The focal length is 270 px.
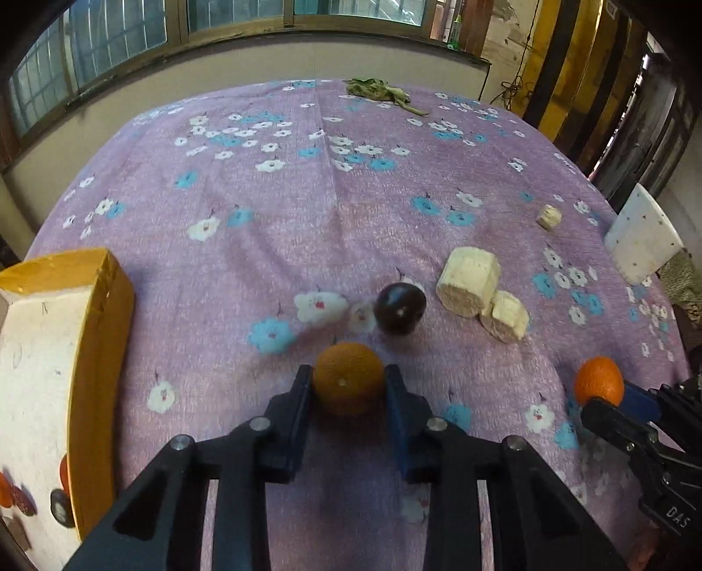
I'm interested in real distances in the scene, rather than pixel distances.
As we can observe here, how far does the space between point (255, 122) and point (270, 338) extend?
0.294 m

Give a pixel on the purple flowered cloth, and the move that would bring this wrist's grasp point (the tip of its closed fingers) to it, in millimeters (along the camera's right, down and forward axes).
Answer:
[307,211], offset (-27, -99, 52)

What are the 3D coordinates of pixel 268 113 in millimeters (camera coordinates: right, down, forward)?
(-106, -258, 291)

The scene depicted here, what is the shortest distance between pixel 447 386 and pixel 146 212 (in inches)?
10.43

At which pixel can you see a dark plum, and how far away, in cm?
(399,308), 12.9 cm

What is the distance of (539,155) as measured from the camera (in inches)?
12.71

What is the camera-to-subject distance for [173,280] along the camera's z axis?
0.149 m

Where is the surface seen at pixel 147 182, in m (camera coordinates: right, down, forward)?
(-0.207, -0.125, 0.203)

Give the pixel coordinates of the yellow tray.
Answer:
[99, 352]

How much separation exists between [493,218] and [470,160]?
0.358 ft

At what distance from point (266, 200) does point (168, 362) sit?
0.134 m

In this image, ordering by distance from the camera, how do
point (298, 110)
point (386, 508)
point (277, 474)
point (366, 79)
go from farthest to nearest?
point (366, 79) → point (298, 110) → point (386, 508) → point (277, 474)

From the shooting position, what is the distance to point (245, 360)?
127mm

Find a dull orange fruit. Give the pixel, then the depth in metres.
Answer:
(349, 378), 0.102 metres

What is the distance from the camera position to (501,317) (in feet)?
0.413

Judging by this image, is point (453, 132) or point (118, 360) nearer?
point (118, 360)

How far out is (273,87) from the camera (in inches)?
14.11

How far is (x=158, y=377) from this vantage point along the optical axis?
11.7cm

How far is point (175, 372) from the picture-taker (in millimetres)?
120

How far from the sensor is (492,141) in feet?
1.024

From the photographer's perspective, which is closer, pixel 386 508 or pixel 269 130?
pixel 386 508
